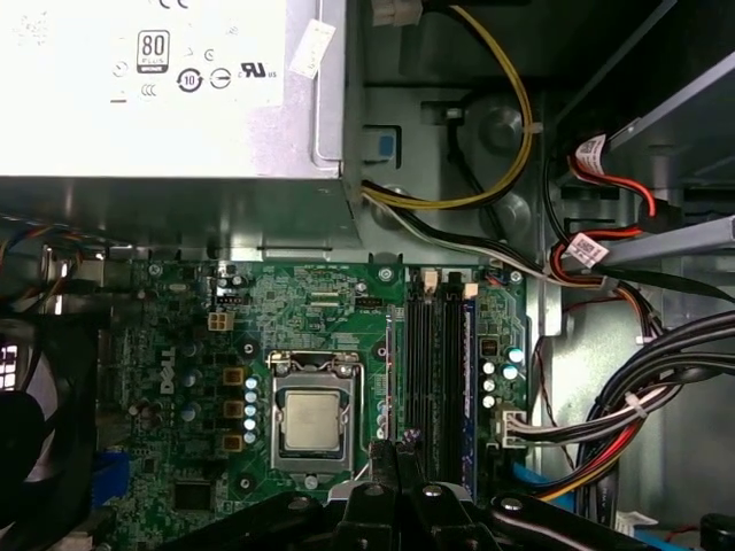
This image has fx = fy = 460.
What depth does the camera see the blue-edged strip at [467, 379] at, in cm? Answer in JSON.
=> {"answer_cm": 23.9}
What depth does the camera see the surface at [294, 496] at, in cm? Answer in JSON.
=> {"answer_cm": 10.7}
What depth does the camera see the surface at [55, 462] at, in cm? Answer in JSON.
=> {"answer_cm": 19.6}
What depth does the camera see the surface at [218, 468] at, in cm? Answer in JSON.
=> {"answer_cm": 25.3}
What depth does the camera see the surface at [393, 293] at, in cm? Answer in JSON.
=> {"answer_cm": 25.7}
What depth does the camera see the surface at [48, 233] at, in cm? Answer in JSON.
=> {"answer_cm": 19.9}
